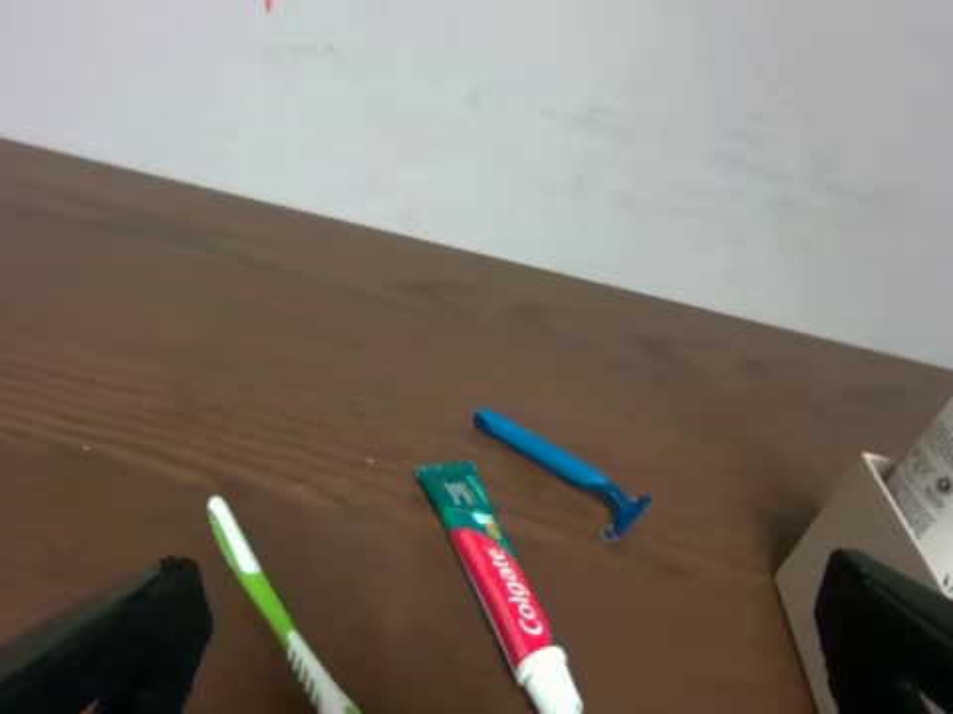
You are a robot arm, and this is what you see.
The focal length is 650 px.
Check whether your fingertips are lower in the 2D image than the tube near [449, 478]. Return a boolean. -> True
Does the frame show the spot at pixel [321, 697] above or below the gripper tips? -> Below
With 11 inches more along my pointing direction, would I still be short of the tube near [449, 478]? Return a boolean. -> False
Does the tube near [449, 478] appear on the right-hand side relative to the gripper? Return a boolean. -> False
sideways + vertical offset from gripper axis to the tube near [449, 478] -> Left by 1.0 inches, down by 5.2 inches
